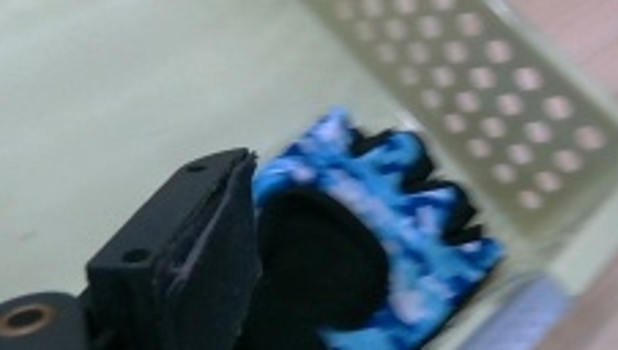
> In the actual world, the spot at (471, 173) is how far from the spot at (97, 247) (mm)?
150 mm
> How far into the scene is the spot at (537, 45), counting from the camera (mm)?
190 mm
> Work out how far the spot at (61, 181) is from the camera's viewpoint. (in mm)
236 mm
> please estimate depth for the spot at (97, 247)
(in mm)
226 mm
